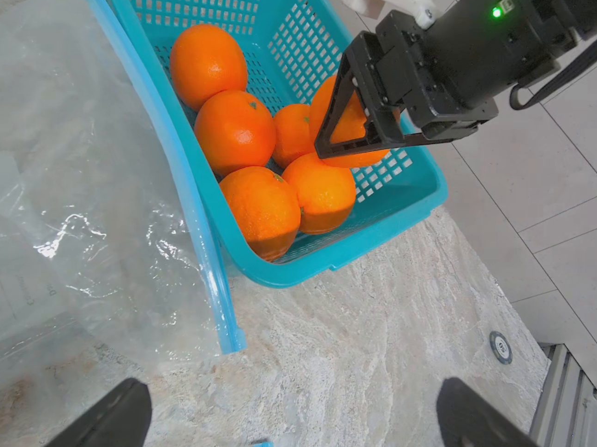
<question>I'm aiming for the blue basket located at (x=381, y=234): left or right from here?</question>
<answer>To reach the blue basket located at (x=381, y=234), the hand has to go right.</answer>
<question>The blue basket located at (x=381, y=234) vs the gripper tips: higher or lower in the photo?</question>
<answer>In the photo, the blue basket located at (x=381, y=234) appears higher than the gripper tips.</answer>
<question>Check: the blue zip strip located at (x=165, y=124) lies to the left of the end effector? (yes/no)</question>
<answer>yes</answer>
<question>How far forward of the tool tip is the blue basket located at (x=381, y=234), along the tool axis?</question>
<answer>For the fingertips to be even with the blue basket located at (x=381, y=234), the arm must advance 147 millimetres.</answer>
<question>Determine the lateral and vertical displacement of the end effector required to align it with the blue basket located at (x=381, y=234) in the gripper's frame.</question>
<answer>Aligning the claw with the blue basket located at (x=381, y=234) in the end effector's frame takes 66 millimetres to the right and 42 millimetres down.</answer>
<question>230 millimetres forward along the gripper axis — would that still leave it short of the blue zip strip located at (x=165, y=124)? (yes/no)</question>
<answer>no</answer>
